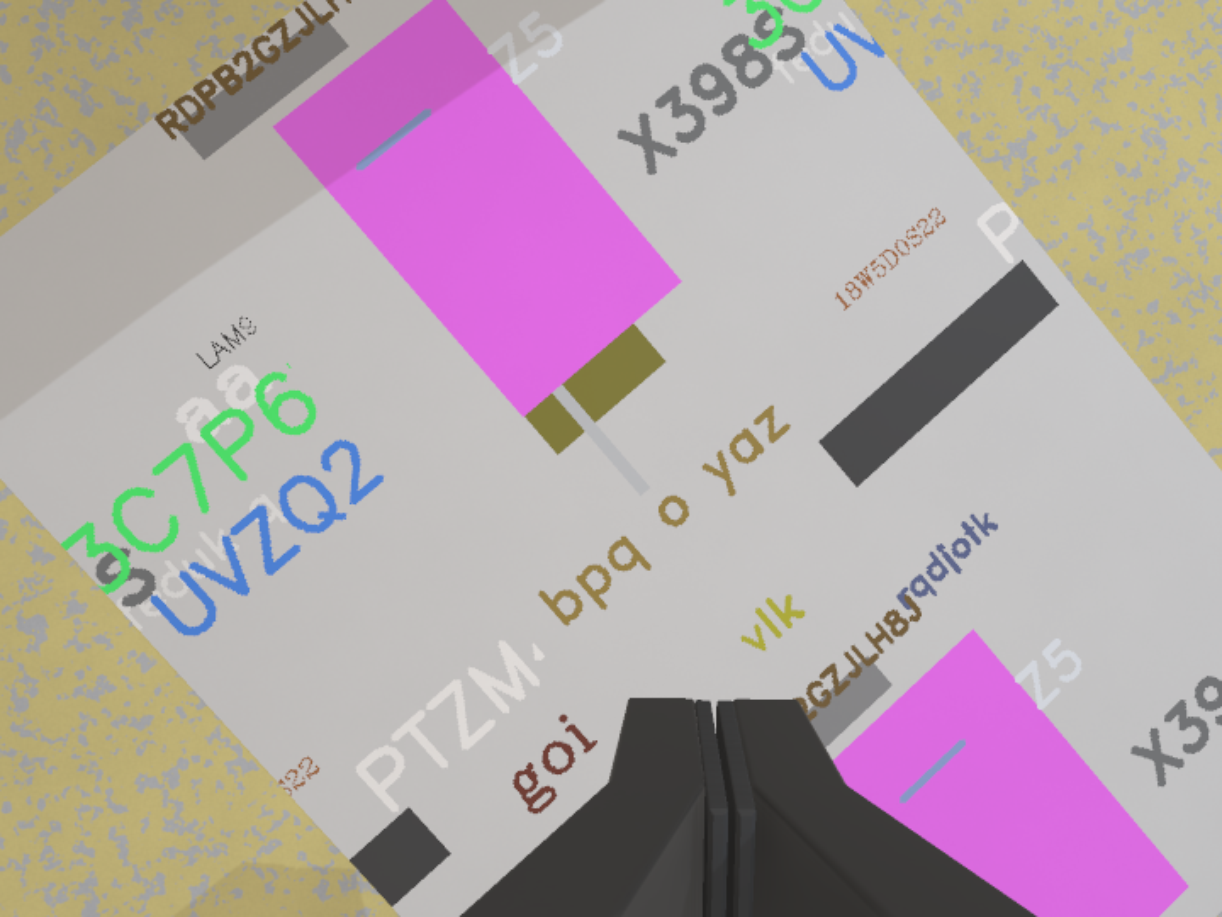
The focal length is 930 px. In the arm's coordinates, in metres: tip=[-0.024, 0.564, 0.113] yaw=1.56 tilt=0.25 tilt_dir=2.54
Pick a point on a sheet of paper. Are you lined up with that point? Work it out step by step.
Sheet of paper: pixel (620, 442)
Spot straight below the gripper: (632, 661)
Offset right in the image ≈ -0.004 m
Offset up in the image ≈ 0.049 m
Image right, in the arm's axes = (cos(yaw), sin(yaw)) = (cos(1.56), sin(1.56)) = (0.011, 1.000)
Image up, in the arm's axes = (-sin(yaw), cos(yaw)) = (-1.000, 0.011)
Move = offset right * image right + offset up * image up = -0.004 * (0.011, 1.000) + 0.049 * (-1.000, 0.011) = (-0.049, -0.003) m
Target = tip + move = (-0.024, 0.564) + (-0.049, -0.003) = (-0.073, 0.561) m
Distance to move = sqrt((-0.049)^2 + (-0.003)^2) = 0.049 m
Lined up (within 0.02 m)? 0.049 >= 0.02, so no
